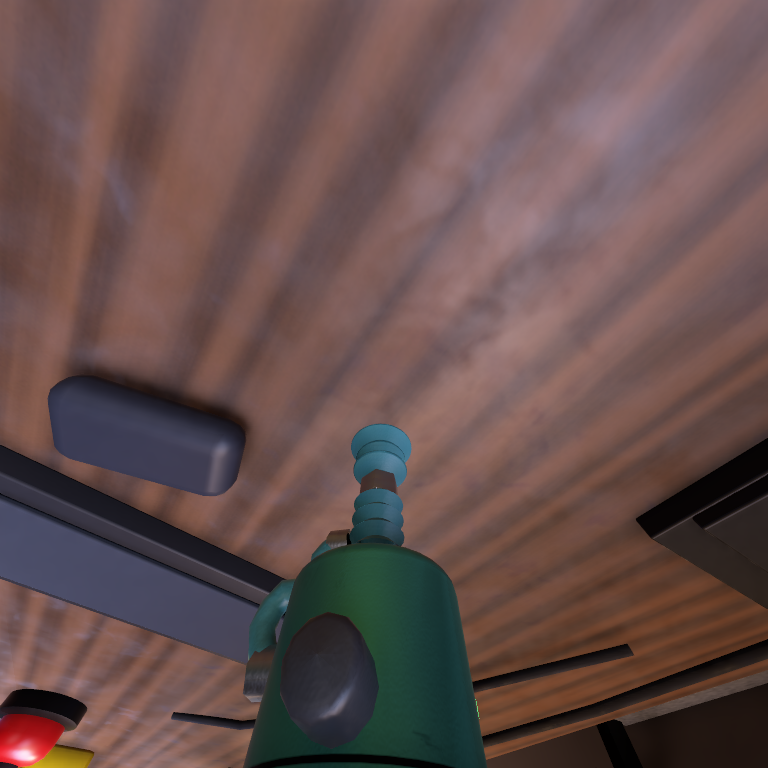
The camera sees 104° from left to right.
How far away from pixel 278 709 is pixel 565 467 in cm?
22.4

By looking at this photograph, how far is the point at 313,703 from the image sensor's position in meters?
0.036

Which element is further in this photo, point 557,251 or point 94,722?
point 94,722

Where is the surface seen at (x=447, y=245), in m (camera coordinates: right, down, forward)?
(0.032, -0.069, 0.147)

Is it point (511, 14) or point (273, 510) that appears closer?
point (511, 14)

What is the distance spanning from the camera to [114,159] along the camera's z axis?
0.438 feet

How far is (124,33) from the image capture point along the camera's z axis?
115mm

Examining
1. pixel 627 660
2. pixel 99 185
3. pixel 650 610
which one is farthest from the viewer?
pixel 627 660

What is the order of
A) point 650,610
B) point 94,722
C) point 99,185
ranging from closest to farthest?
1. point 99,185
2. point 650,610
3. point 94,722

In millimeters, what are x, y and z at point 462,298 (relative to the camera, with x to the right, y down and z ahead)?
(42, -46, 159)

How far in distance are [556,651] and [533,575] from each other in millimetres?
164

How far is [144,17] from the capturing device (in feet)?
0.369

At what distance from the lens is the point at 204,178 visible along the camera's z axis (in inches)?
5.36

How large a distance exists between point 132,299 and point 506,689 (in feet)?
1.971

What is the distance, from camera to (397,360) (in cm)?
17.7

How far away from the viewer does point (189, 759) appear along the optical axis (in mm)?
592

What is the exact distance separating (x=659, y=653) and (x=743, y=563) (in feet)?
0.681

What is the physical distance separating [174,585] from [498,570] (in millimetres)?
287

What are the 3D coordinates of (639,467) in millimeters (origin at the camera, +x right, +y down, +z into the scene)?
(184, 60, 212)

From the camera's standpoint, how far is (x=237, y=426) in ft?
0.620

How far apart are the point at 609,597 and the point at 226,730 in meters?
0.656

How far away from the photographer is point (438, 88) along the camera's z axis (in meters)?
0.120

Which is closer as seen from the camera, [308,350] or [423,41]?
[423,41]
